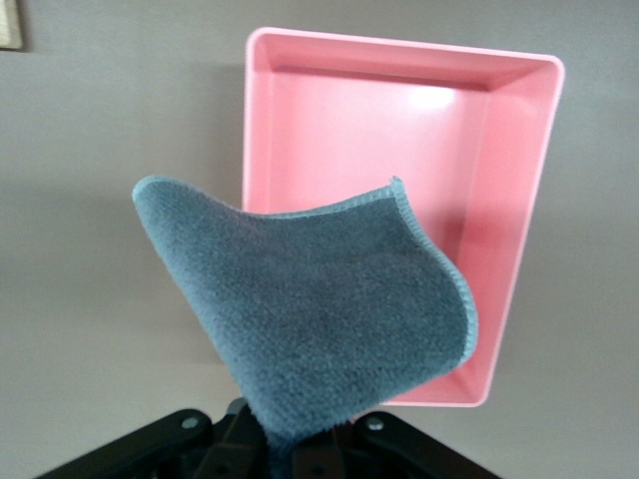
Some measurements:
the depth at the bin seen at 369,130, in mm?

396 millimeters.

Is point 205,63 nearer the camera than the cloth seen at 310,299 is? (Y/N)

N.

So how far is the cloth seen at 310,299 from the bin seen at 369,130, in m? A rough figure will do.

0.30 meters.

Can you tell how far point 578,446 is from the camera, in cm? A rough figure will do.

53 centimeters.

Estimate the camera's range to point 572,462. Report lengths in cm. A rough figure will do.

54 centimeters.

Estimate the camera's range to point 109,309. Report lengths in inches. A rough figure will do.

17 inches.

